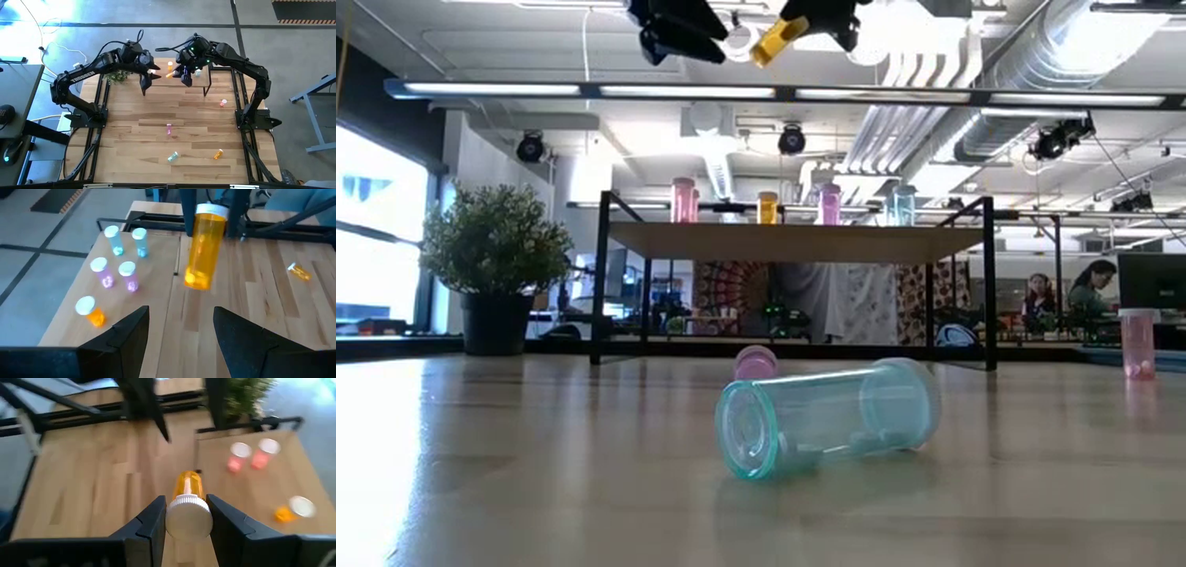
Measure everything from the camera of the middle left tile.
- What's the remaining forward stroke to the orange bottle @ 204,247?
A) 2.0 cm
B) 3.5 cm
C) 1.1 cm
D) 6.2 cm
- B
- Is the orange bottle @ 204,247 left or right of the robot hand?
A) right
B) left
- A
